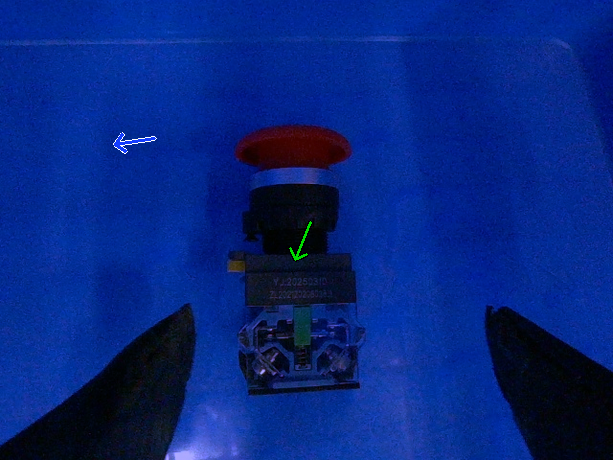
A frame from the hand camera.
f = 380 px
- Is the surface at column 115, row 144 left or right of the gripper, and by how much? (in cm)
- That's 8.5 centimetres left.
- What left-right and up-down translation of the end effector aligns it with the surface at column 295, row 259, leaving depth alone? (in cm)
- 1.1 centimetres left and 0.4 centimetres up.
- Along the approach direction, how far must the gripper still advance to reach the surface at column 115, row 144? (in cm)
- 7.3 centimetres ahead.
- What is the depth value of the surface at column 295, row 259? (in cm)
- The depth is 11.8 centimetres.
